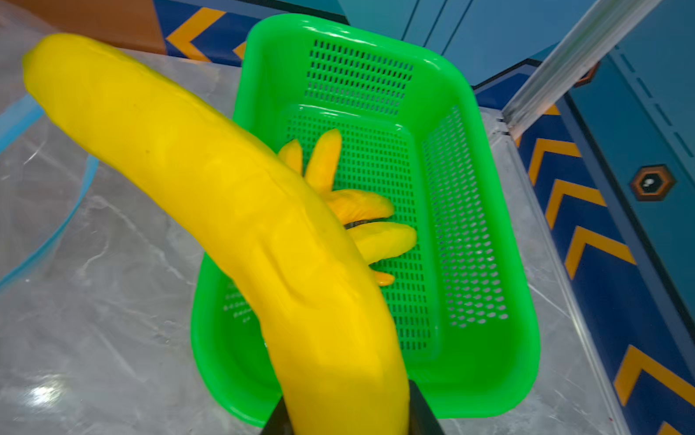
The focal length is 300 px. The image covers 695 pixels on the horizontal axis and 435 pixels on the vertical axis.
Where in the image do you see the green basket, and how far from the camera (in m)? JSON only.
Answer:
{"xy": [358, 70], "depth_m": 0.379}

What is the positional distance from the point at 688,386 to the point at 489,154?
0.33m

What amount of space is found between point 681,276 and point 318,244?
473 millimetres

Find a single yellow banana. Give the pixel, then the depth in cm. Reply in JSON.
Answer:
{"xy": [223, 208], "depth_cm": 7.4}

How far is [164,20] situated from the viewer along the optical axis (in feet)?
1.27

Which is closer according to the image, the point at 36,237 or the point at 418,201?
the point at 36,237

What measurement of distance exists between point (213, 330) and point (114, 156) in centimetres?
13.3

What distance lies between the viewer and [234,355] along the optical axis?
19.4 cm

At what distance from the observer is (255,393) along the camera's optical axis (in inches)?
6.99

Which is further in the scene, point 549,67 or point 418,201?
point 549,67

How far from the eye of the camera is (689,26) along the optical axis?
347mm

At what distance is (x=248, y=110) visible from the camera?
26.6 cm

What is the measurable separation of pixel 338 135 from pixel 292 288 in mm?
308

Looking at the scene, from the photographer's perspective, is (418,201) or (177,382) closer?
(177,382)

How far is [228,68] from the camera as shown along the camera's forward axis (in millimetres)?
413

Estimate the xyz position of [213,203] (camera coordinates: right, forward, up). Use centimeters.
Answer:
(-3.4, 7.5, 0.3)

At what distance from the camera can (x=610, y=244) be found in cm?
40.5

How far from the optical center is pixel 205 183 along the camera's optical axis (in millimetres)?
75

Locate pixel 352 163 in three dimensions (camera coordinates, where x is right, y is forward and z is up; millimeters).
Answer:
(7, 387, 65)
